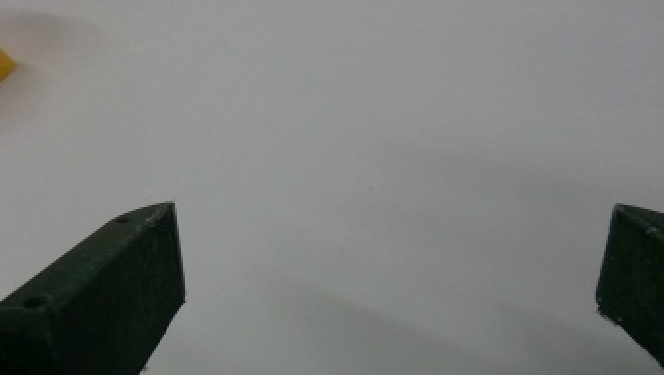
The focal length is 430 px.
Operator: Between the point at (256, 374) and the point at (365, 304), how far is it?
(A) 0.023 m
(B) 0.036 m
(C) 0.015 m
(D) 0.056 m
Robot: B
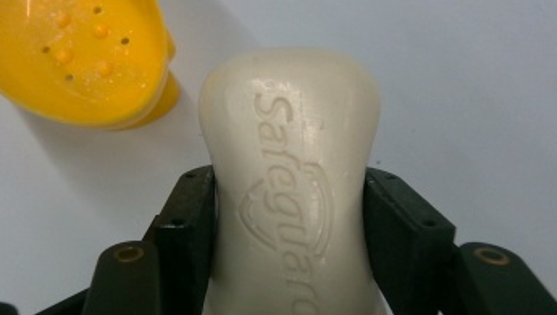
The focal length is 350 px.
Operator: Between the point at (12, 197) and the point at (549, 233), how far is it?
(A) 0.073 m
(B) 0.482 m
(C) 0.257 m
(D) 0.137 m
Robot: C
